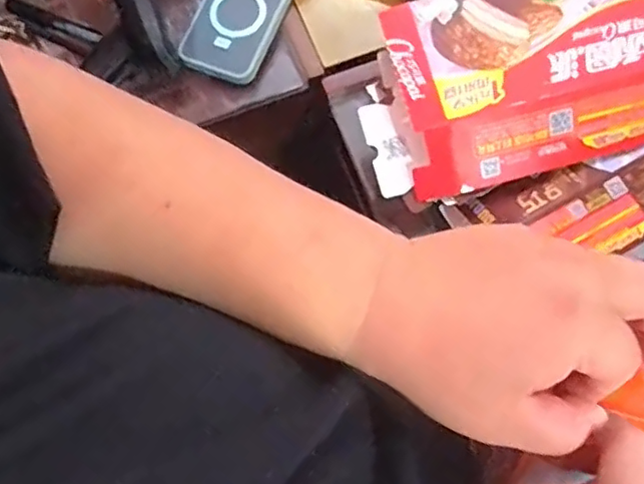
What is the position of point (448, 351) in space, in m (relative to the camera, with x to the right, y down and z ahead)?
(0.049, 0.042, 0.228)

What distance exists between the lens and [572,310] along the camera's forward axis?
223mm

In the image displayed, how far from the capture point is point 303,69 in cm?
60.4

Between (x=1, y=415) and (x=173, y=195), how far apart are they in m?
0.111

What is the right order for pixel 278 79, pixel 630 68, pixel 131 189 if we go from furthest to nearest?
pixel 278 79
pixel 630 68
pixel 131 189

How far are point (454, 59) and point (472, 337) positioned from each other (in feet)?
1.091

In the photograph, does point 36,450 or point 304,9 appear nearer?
point 36,450

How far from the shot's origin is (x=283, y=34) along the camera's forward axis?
0.621 metres

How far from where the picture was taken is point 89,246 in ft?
0.816

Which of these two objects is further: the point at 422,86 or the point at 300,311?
the point at 422,86

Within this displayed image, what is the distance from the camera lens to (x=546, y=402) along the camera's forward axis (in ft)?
0.795

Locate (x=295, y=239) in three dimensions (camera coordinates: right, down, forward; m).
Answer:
(-0.010, -0.001, 0.242)

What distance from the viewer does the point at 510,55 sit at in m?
0.493

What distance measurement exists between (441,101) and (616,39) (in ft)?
0.504

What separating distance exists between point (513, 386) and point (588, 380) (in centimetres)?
4.9

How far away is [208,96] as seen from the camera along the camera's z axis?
0.606 metres

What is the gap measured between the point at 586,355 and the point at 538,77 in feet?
1.059

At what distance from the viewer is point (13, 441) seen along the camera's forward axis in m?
0.244

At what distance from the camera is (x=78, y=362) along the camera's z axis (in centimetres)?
25.6

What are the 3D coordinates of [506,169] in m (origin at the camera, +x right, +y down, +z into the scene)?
(0.158, -0.061, 0.507)

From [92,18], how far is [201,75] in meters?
0.176

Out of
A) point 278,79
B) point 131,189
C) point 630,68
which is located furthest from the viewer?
point 278,79

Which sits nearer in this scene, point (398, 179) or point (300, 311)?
point (300, 311)
